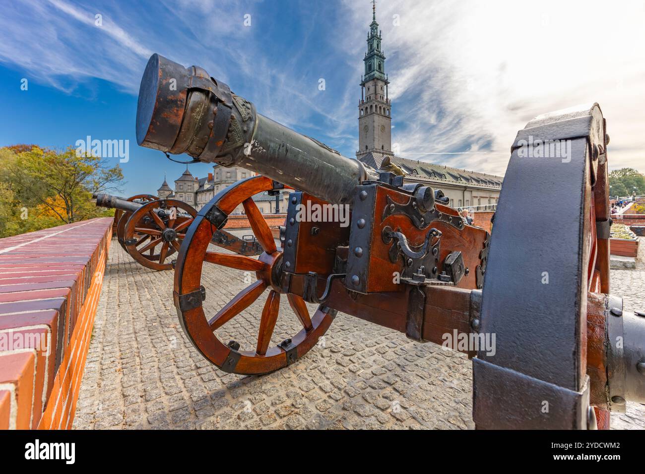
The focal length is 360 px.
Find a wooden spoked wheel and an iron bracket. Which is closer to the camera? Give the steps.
Wooden spoked wheel: pixel (244, 298), depth ~ 237.9 cm
Iron bracket: pixel (419, 215), depth ~ 174.0 cm
Compare the depths: 174.0 < 237.9
Closer to the camera: iron bracket
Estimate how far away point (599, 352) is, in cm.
126.1
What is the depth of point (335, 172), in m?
1.611
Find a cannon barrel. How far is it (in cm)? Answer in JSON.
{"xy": [234, 133], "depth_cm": 136.9}
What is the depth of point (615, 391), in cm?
124.5
